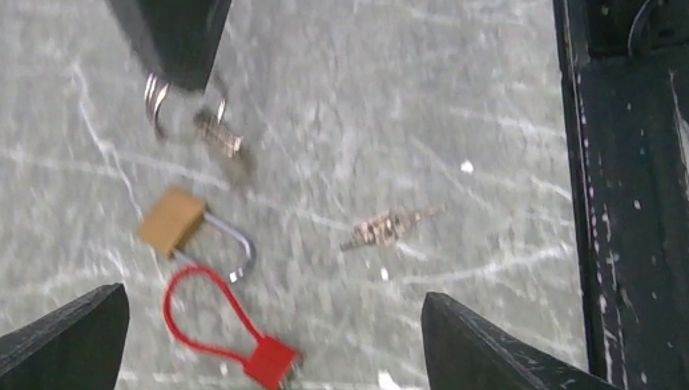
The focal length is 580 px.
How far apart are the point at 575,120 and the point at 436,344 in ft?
1.211

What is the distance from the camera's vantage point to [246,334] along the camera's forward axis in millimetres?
438

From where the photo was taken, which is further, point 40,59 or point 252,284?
point 40,59

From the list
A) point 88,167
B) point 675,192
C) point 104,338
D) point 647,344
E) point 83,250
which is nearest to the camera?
point 104,338

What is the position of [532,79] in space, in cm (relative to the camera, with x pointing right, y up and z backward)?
(15.0, 9.2, -48.2)

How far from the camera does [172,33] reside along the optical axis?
0.129 m

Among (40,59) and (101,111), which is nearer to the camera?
(101,111)

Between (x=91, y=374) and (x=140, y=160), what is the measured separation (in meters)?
0.469

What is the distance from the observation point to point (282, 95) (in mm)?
546

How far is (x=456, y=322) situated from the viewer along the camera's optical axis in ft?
0.394

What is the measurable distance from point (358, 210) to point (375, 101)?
4.20 inches

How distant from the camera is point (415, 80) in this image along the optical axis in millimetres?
513

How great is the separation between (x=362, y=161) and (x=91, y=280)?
0.876 ft

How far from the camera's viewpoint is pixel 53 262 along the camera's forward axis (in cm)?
52.4

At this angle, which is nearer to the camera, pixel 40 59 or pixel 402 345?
pixel 402 345

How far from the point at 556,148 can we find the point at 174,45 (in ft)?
1.227

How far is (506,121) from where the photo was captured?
0.469m

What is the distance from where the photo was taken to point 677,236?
39.2cm

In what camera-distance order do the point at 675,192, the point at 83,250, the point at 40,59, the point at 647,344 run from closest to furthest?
the point at 647,344
the point at 675,192
the point at 83,250
the point at 40,59

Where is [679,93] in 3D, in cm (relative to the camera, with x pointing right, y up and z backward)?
(24.0, 7.2, -43.8)

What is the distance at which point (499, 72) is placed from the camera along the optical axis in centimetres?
49.3

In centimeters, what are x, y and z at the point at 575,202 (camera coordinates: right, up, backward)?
(16.5, -0.6, -42.6)

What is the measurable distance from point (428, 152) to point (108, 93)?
0.363 metres
